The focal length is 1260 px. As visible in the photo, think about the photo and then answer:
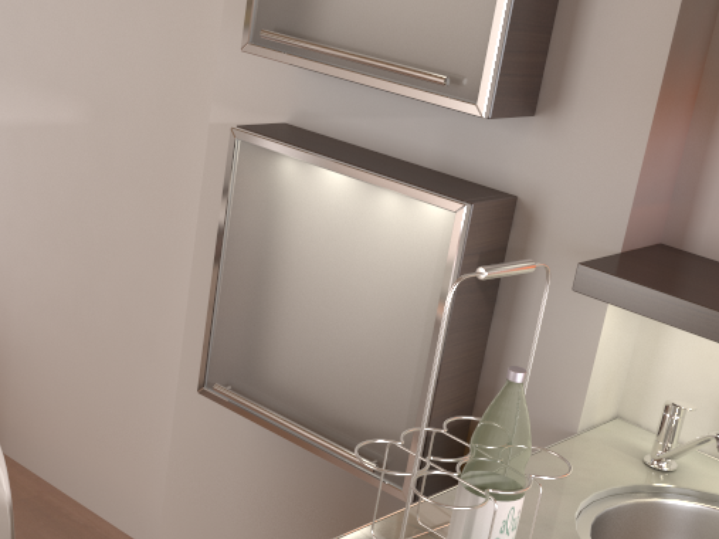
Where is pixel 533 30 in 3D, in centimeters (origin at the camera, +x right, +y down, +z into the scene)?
(30, -41, 223)

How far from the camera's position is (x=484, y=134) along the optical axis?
2.39 metres

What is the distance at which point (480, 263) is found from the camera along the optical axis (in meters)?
2.33

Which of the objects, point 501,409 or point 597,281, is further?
point 597,281

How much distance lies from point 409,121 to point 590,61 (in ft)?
1.34

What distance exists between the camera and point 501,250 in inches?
93.5

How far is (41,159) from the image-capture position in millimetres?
3506

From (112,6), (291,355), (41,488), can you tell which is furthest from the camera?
(41,488)

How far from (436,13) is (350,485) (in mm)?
1046

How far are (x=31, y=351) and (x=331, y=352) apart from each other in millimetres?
1481

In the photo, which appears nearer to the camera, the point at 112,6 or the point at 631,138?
the point at 631,138

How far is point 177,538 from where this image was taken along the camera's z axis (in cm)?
311

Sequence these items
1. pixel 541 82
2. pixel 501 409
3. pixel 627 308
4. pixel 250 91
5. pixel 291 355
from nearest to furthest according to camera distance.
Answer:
pixel 501 409 → pixel 627 308 → pixel 541 82 → pixel 291 355 → pixel 250 91

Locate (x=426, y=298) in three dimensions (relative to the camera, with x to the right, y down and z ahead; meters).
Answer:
(0.12, 0.05, 2.32)

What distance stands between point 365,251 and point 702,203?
0.62 metres

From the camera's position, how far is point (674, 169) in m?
2.30

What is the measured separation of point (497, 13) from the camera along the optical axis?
215 cm

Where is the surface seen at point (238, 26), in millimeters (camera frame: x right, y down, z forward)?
(-264, -529, 2757)

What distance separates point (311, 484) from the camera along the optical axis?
279 centimetres

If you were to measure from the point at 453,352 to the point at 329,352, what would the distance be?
0.27 meters

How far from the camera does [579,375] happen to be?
232cm

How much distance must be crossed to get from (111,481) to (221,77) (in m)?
1.29

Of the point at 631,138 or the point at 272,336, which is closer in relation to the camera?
the point at 631,138
